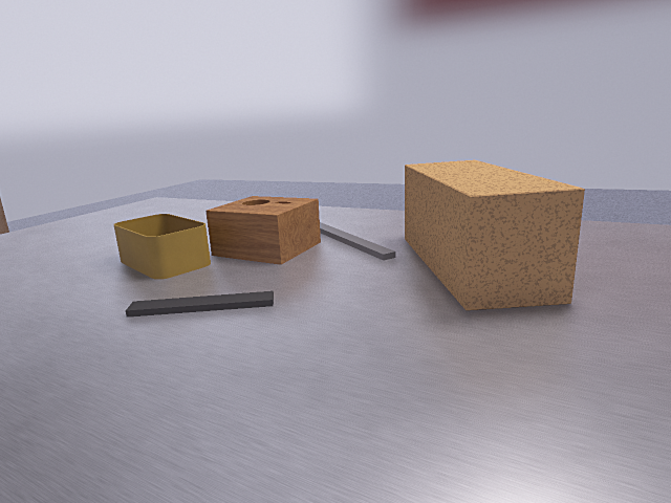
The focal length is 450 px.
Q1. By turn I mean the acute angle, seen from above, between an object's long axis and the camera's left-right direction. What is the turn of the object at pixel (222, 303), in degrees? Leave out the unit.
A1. 6

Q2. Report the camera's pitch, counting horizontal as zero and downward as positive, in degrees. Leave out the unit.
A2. 17

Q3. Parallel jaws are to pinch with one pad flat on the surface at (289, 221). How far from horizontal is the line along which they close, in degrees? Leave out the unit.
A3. 0

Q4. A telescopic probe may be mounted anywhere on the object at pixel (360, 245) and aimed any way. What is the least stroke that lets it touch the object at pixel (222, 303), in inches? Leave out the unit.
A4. 5.5

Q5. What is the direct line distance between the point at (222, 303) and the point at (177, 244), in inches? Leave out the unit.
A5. 4.7

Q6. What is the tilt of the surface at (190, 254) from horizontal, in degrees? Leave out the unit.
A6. 90

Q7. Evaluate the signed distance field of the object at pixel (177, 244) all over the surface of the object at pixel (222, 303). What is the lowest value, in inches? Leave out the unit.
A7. 2.8

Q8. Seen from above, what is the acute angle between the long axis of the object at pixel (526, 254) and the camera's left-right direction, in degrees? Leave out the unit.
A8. 85

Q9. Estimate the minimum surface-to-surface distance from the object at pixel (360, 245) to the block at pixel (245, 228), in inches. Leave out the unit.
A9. 0.8

